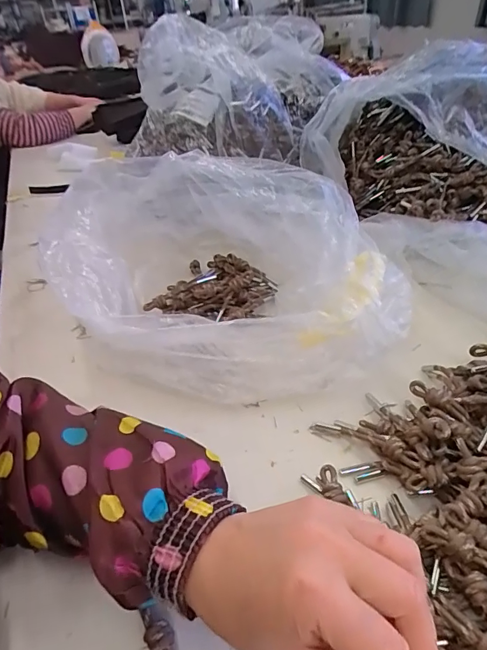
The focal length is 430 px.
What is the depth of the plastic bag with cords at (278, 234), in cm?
47.4
